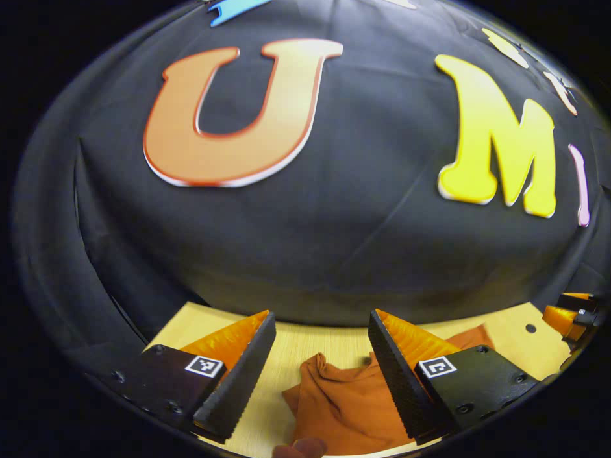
The range from the camera to the light wooden table located at <316, 348> is 0.252 m.
From the lens, the spot at <185, 253> is about 0.243 m away.
Seen from the camera, the spot at <273, 244> lies at a depth of 0.215 m.
The light wooden table located at <316, 348> and the spot at <207, 119> are 0.344 m apart.
